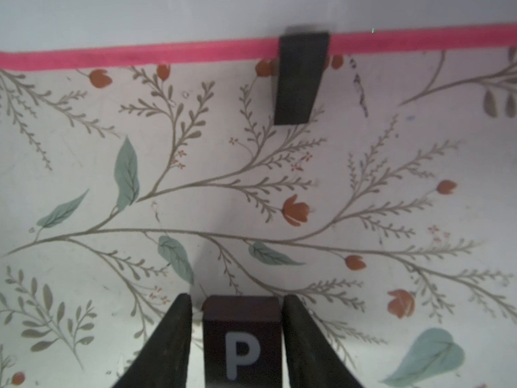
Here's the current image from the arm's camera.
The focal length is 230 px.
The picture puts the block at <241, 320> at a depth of 84 millimeters.
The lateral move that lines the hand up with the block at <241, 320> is 1 millimeter right.
